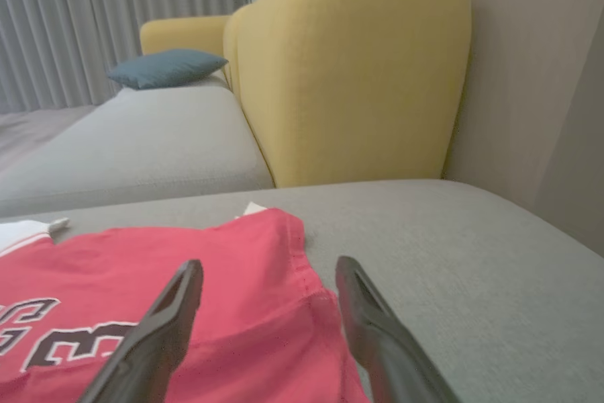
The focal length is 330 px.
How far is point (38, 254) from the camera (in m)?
0.306
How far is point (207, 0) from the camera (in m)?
3.103
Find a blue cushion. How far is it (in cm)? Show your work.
Location: (176, 66)
Endpoints: (114, 81), (221, 57)
Apparent span = sqrt((221 - 114)^2 + (81 - 57)^2) = 110 px
Actual span: about 55.3 cm
Depth = focal length * actual span / apparent span = 330 * 55.3 / 110 = 165.9 cm
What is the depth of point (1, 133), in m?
2.507
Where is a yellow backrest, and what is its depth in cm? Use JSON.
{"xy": [346, 46], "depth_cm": 48.2}
